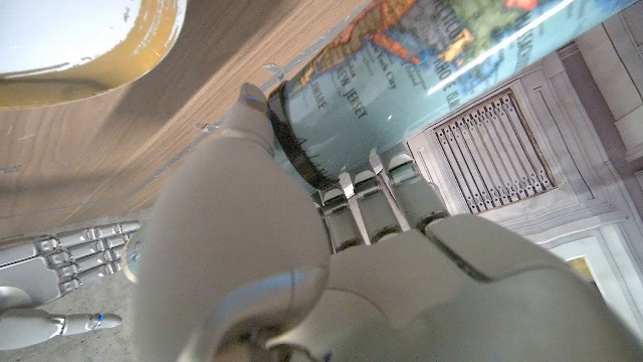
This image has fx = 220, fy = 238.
**How much farther than the point at (101,84) is the point at (558,103) from the camera? Reply in plain English.**
18.1 centimeters, approximately.

**How much farther than the point at (113,98) is the point at (173,124) from the camera? Reply in plain English.**
9.4 centimeters, approximately.

**How much farther than the point at (194,114) is the point at (538,231) from the camera? Reply in plain English.**
8.3 centimeters, approximately.

